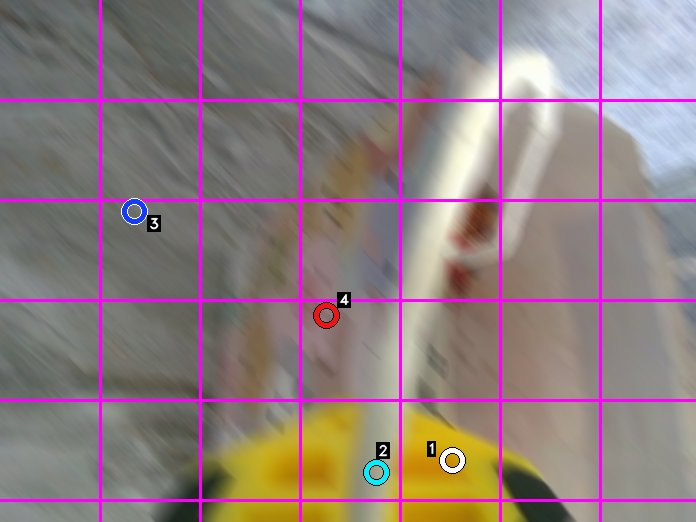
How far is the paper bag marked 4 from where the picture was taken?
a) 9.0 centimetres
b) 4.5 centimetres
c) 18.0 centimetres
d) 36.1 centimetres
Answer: c
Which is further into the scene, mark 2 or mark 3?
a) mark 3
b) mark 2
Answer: a
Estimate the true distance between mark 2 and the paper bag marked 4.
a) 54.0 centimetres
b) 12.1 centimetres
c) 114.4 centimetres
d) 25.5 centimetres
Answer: b
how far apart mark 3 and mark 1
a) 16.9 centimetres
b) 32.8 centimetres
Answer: b
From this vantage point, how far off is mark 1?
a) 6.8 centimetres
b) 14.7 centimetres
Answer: a
